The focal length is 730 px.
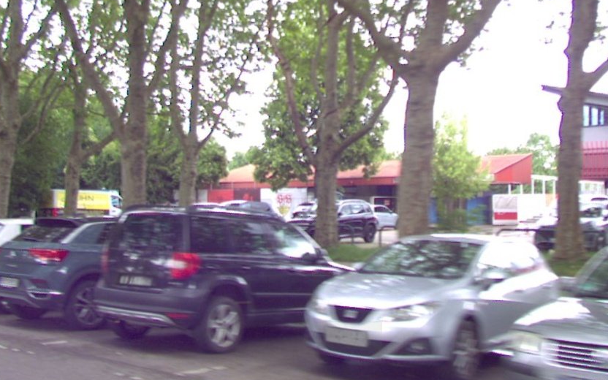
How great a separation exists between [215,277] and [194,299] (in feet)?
1.12

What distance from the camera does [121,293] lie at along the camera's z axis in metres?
8.31

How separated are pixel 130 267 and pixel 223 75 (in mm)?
22333

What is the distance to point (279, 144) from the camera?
155 feet

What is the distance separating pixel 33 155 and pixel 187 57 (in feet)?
39.8

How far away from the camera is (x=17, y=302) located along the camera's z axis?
9.63 metres

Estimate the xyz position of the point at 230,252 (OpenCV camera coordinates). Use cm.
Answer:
(-87, 71, 851)

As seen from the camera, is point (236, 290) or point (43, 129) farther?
point (43, 129)

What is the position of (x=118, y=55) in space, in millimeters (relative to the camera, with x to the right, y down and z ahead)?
(-9590, -6674, 37227)

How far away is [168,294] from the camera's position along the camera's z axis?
7.90m

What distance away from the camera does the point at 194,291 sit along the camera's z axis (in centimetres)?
793

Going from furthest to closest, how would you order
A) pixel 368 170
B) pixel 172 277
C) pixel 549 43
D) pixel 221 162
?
pixel 221 162
pixel 368 170
pixel 549 43
pixel 172 277

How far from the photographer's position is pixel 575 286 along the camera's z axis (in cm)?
622

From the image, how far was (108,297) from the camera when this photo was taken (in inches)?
326

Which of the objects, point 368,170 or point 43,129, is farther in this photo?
point 368,170

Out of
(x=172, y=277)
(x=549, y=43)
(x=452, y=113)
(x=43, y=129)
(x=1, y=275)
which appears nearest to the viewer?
(x=172, y=277)

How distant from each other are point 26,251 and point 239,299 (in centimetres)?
318

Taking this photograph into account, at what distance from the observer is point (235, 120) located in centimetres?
3412

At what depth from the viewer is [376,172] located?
48.9 meters

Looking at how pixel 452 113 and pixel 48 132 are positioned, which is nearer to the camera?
pixel 48 132

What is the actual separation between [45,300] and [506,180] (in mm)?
40512

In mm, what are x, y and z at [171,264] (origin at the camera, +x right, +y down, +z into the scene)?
(-1486, 811, 8076)

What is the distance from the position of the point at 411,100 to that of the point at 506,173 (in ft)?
120
